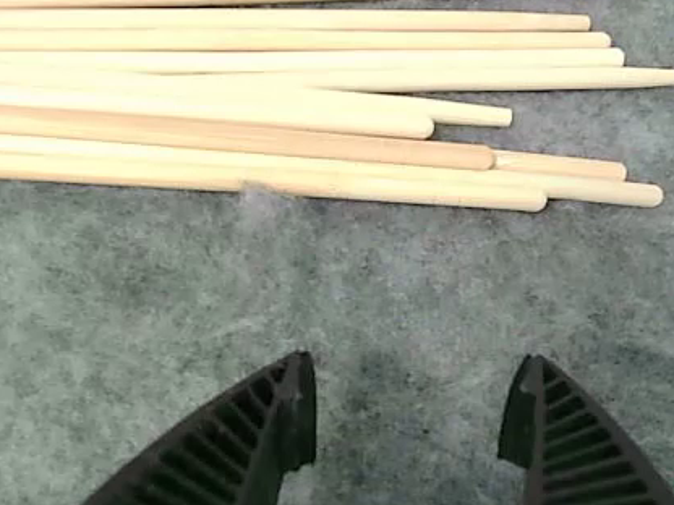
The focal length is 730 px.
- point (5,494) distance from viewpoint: 140mm
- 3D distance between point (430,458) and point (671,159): 96mm
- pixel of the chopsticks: (226,68)
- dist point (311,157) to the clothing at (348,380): Not in frame
